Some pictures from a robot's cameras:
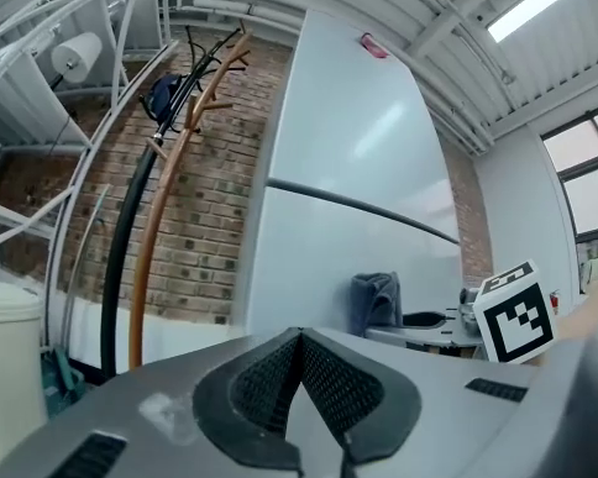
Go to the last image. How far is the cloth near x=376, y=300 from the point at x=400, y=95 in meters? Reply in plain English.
Estimated: 0.615 metres.
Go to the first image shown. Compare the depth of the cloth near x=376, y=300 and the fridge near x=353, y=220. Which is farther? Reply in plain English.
The fridge is deeper.
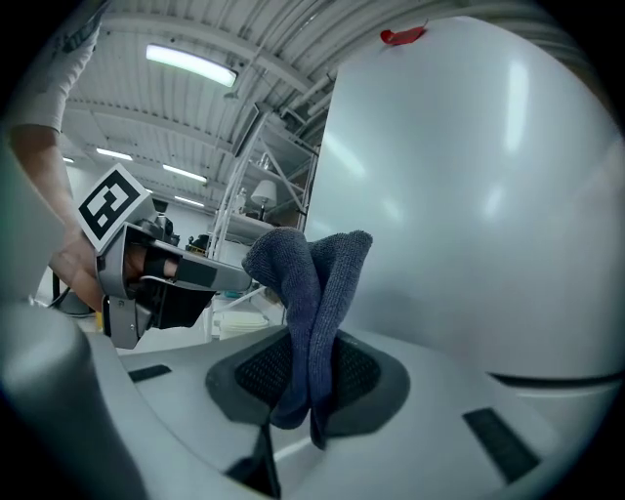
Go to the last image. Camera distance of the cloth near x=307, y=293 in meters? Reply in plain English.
Approximately 0.085 metres.
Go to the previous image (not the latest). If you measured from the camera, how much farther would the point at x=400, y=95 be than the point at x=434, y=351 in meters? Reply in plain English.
About 0.310 metres further away.
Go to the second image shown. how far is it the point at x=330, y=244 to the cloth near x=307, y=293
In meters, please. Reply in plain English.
It's about 0.036 metres.
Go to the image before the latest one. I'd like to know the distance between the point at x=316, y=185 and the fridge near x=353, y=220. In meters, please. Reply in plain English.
Somewhere around 0.071 metres.
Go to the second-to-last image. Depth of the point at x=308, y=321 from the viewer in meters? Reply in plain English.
Close to 0.212 metres.
